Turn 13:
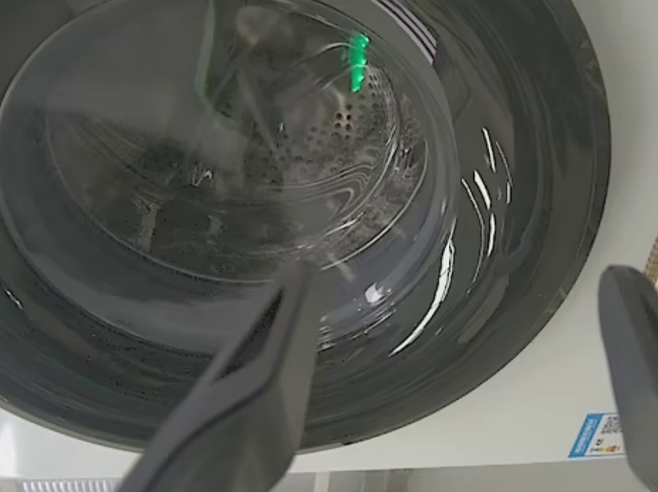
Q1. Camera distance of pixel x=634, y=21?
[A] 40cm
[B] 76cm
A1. A

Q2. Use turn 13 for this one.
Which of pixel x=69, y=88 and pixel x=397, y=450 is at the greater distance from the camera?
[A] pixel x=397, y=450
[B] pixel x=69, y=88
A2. A

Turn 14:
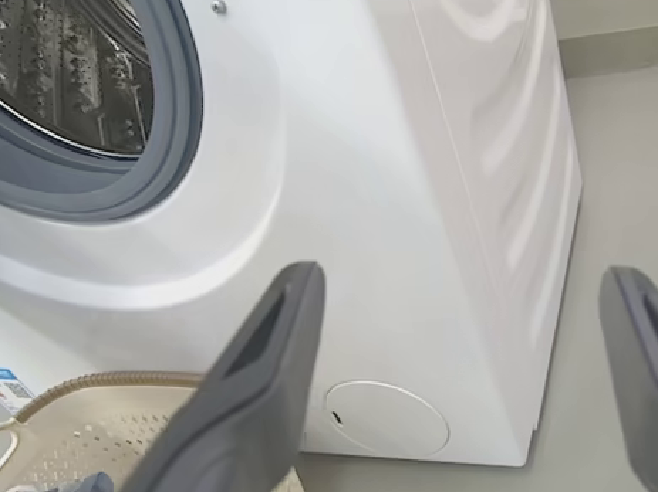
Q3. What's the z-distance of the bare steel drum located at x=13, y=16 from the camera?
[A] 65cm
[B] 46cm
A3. A

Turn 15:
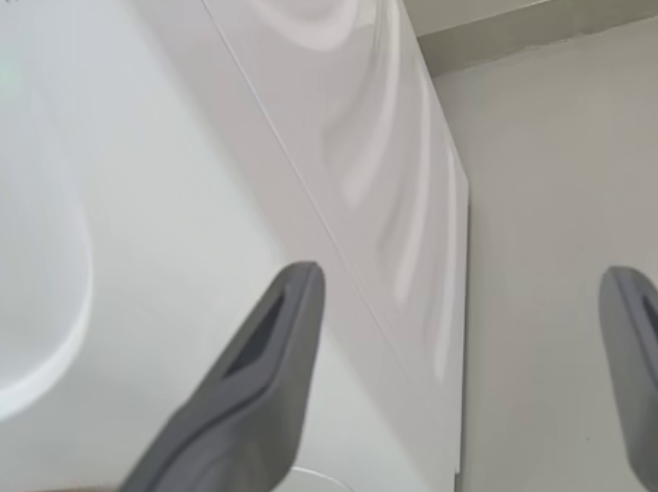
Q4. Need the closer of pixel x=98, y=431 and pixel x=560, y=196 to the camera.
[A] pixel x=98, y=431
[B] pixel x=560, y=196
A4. A

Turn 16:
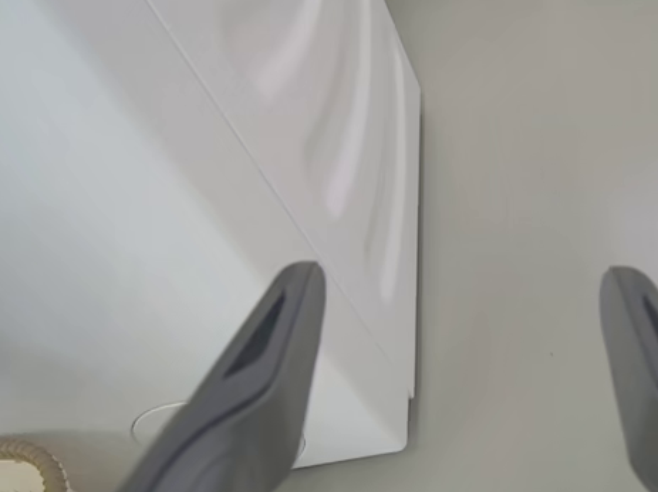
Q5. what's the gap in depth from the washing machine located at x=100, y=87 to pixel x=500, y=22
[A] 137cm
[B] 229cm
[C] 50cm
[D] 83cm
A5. C

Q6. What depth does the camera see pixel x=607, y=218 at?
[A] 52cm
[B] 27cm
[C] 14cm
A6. A

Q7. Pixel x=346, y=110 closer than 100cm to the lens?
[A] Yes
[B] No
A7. A

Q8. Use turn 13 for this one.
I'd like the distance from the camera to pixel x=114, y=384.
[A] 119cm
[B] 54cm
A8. B

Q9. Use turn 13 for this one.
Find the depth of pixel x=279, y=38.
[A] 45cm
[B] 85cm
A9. A

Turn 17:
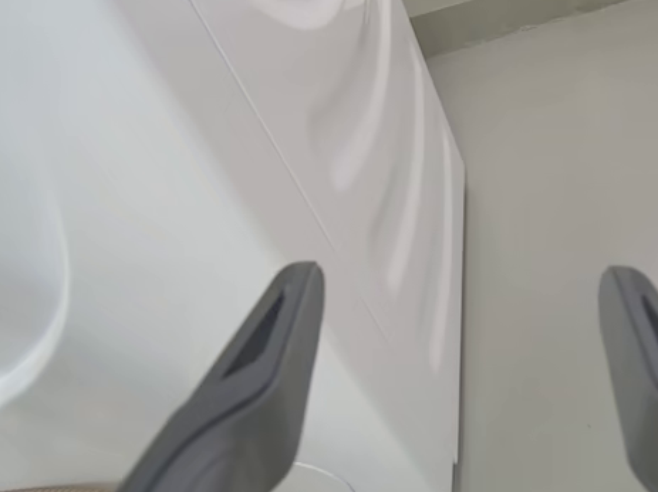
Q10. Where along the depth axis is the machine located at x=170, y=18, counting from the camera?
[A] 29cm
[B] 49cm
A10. A

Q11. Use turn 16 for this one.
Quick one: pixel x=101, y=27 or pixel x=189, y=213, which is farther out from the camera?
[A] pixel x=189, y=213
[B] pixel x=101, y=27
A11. A

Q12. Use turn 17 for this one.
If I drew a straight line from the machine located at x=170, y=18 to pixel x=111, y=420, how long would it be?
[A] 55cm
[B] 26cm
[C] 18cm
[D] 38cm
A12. B

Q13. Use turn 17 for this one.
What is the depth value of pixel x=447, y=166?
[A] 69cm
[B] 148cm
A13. A

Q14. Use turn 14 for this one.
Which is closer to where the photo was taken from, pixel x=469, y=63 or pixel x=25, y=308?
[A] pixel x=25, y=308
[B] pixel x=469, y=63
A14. B

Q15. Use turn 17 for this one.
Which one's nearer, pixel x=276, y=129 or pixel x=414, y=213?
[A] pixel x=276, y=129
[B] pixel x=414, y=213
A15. A

